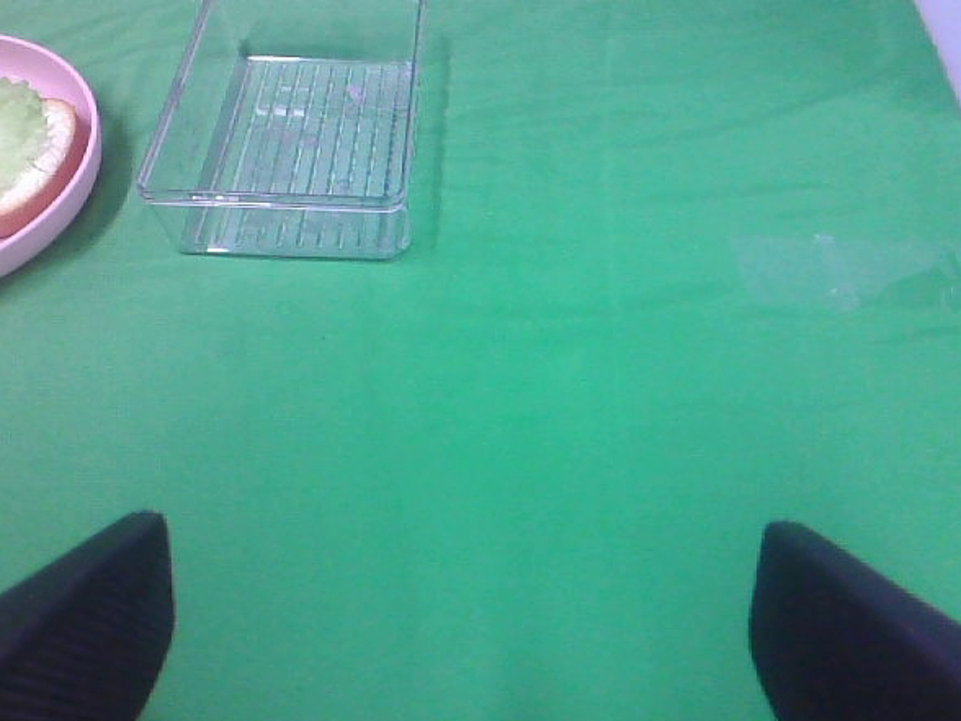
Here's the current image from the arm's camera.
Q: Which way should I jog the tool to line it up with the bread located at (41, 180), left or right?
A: Left.
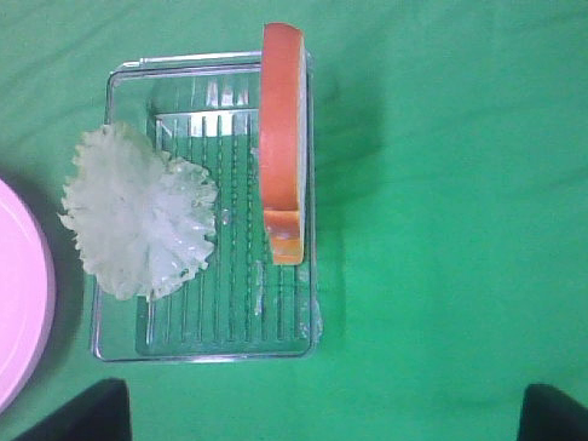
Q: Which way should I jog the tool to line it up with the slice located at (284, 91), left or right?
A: Left.
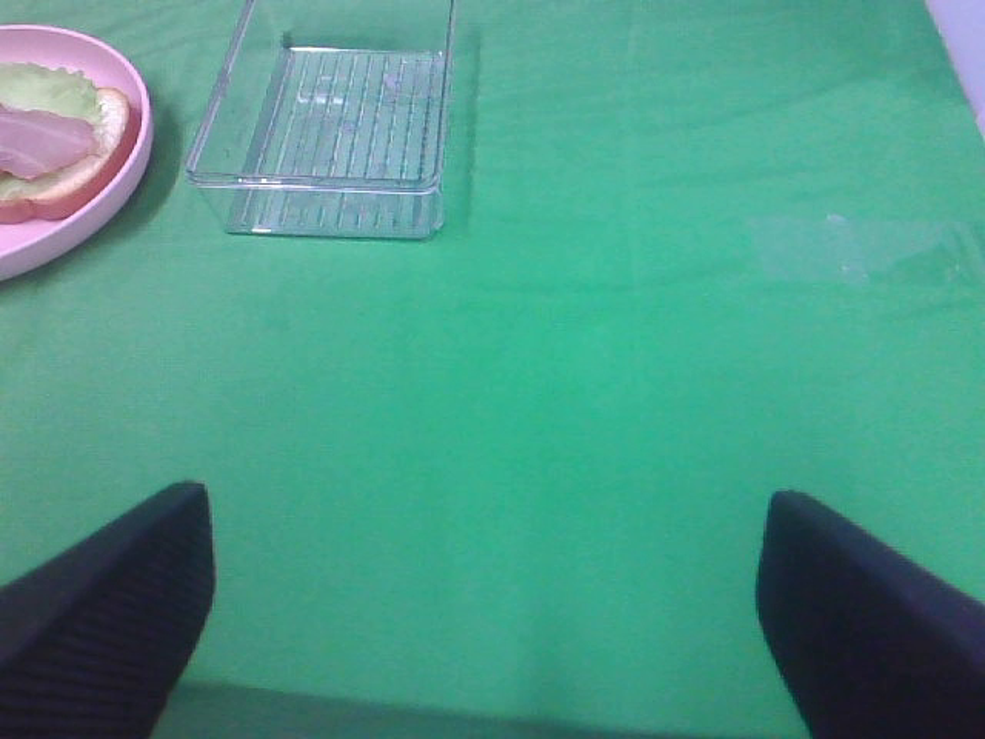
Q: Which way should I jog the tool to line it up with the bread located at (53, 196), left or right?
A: Left.
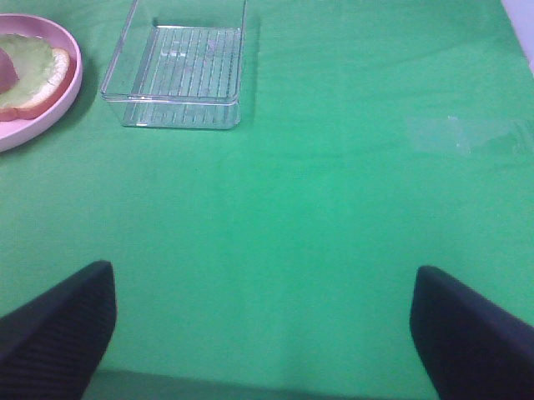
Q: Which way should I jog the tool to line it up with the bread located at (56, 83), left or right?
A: Left.
